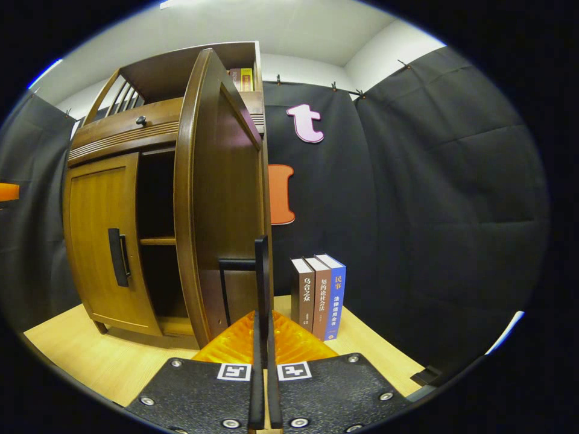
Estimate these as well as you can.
Query: Where along the depth axis is point x=392, y=174, counting from the camera?
(1) 132.3 cm (2) 86.4 cm
Result: (2) 86.4 cm
Query: Work out how far point x=286, y=115 is from the camera's viewpoint.
(1) 90.3 cm (2) 134.2 cm
Result: (1) 90.3 cm
Query: How much farther off is point x=251, y=96 than point x=131, y=160?
(1) 12.3 cm (2) 50.4 cm (3) 24.9 cm (4) 6.1 cm
Result: (4) 6.1 cm
Query: How far does point x=385, y=328 lie from the point of view of this shot?
(1) 77.2 cm (2) 34.7 cm (3) 115.3 cm (4) 51.7 cm
Result: (1) 77.2 cm
Query: Is point x=365, y=124 nearer the camera than point x=387, y=126, or is it the reverse?
(1) point x=365, y=124 (2) point x=387, y=126
Result: (2) point x=387, y=126
Query: How far off is point x=251, y=96 from point x=387, y=126?
(1) 82.4 cm (2) 39.3 cm
Result: (1) 82.4 cm
